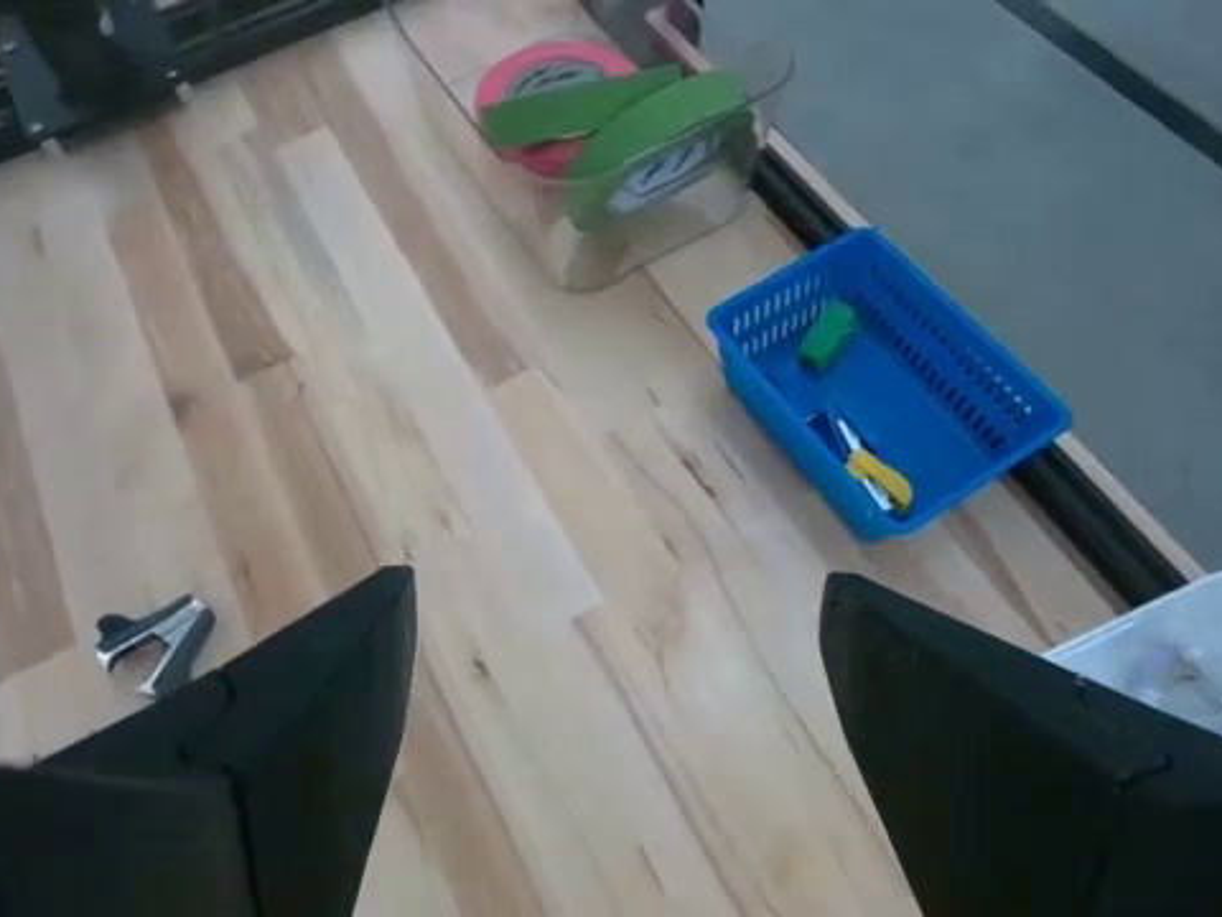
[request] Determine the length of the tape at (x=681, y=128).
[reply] Approximately 10.7 cm.
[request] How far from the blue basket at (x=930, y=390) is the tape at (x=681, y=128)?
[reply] Just about 20.1 cm.
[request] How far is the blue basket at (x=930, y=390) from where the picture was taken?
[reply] Looks like 46.5 cm.
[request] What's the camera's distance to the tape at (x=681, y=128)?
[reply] It's about 43.2 cm away.
